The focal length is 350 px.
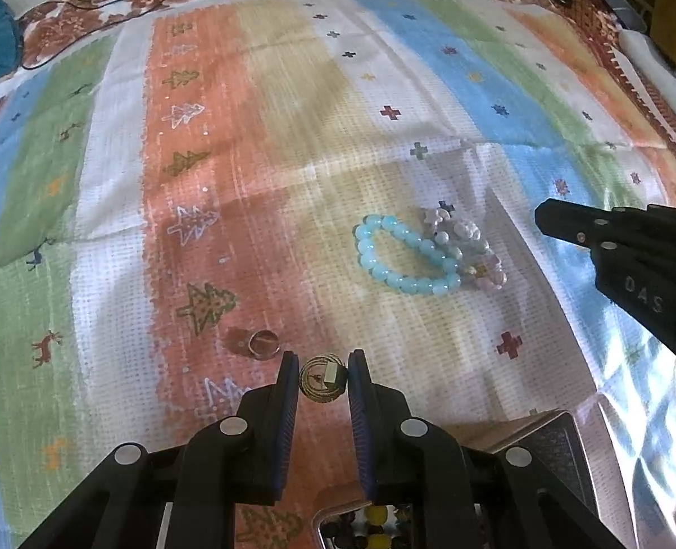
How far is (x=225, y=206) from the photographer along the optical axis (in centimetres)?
24.7

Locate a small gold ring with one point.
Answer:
(323, 386)

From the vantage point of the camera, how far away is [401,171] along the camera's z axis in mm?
269

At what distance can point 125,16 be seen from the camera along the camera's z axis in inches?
15.23

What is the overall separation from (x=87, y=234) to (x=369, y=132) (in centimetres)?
25.2

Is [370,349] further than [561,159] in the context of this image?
No

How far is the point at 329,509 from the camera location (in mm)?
122

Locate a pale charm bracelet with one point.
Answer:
(471, 248)

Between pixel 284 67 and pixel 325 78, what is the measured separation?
51mm

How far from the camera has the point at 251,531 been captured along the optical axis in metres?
0.155

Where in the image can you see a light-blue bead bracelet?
[401,254]

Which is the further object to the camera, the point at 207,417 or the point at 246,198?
the point at 246,198

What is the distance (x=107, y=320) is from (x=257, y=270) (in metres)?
0.116

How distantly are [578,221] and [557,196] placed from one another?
17.1 cm

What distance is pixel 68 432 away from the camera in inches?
6.41

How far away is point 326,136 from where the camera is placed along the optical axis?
0.278m

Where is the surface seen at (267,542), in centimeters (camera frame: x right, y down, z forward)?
(-3.9, 15.6, 15.4)

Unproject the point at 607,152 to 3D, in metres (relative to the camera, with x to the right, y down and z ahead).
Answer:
(0.357, -0.160, 0.330)

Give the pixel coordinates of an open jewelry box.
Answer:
[530, 442]

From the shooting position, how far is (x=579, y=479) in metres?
0.128

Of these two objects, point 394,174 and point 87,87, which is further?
point 87,87
